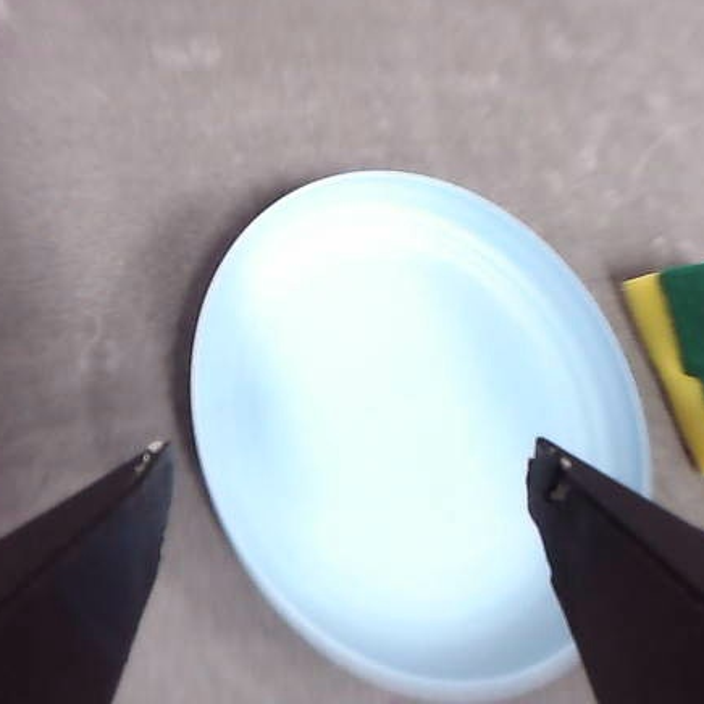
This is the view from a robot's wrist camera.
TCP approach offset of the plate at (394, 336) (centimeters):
17.7
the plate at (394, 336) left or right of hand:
right
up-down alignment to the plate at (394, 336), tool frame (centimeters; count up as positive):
-4.6
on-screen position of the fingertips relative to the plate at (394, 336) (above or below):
below
